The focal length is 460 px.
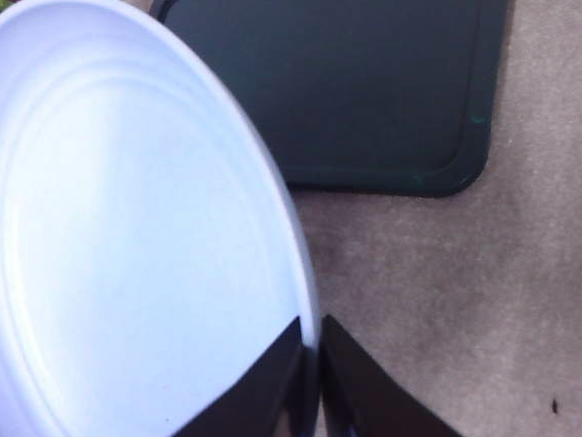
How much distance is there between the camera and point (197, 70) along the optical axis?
0.340 feet

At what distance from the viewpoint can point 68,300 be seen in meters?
0.193

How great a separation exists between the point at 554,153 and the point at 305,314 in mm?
174

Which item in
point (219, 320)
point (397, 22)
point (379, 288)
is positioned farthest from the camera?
point (397, 22)

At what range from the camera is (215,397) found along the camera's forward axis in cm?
14.9

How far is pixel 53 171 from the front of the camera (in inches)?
7.21

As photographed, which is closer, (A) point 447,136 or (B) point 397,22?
(A) point 447,136

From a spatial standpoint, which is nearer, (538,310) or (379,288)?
(538,310)

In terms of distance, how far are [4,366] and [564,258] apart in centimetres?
24.6

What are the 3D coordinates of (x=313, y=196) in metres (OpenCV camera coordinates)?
(0.013, -0.013, 0.268)

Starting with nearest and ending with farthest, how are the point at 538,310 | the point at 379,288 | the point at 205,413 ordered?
the point at 205,413
the point at 538,310
the point at 379,288

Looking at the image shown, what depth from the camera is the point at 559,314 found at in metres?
0.194

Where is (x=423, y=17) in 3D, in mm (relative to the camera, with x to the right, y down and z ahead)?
(77, -116, 264)

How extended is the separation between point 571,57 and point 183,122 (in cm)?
19.7

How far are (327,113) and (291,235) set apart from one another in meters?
0.193

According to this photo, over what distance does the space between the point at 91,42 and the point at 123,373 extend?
119mm

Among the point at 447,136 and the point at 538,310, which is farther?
the point at 447,136

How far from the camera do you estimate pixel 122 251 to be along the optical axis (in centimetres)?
17.2

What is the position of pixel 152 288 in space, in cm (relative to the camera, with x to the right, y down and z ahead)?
(-4.9, 2.5, 16.5)

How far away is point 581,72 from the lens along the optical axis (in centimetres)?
21.9

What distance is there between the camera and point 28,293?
20.3cm

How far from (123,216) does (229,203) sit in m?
0.053

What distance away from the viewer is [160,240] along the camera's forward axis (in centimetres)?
15.9
